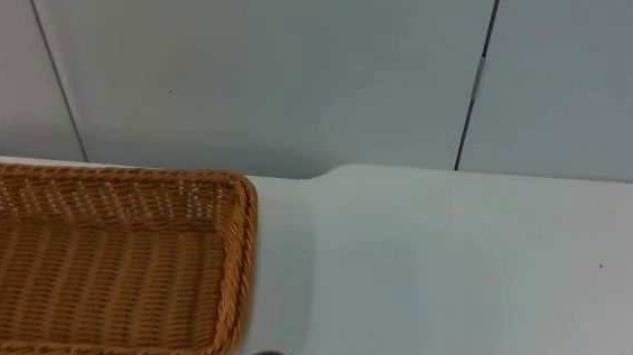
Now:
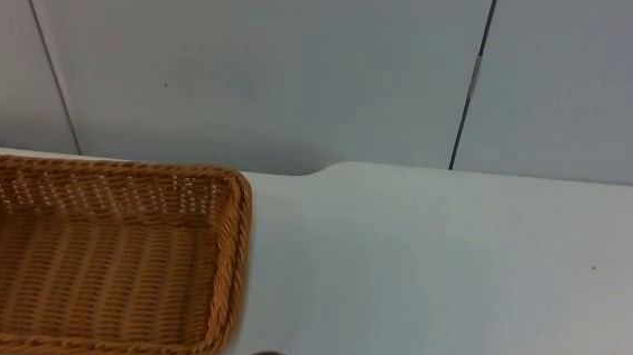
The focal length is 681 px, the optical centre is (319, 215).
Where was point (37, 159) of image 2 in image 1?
[44, 167]
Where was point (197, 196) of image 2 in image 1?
[203, 201]
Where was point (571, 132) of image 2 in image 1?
[576, 132]
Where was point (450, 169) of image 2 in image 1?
[456, 170]
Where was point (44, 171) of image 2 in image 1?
[51, 179]
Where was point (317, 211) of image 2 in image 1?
[323, 214]
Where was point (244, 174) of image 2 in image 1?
[249, 178]
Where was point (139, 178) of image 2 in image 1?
[145, 184]
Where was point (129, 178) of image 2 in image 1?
[135, 184]
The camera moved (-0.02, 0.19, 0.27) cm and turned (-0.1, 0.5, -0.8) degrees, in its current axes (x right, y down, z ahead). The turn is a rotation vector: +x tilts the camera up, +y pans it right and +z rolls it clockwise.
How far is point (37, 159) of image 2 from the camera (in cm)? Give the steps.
In image 1: (44, 167)
Lens distortion: small
With the camera's turn undone = (44, 167) rotated by (0.1, -0.5, 0.8) degrees = (38, 162)
Disparity in y = 162 - 159 = 3 px, too small to triangulate
Depth by eye ≈ 61.7 cm
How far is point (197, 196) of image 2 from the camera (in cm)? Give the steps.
In image 1: (203, 201)
Lens distortion: small
With the camera's turn undone = (203, 201) rotated by (0.1, -0.5, 0.8) degrees = (197, 198)
Disparity in y = 198 - 196 = 2 px, too small to triangulate
Depth by eye ≈ 62.3 cm
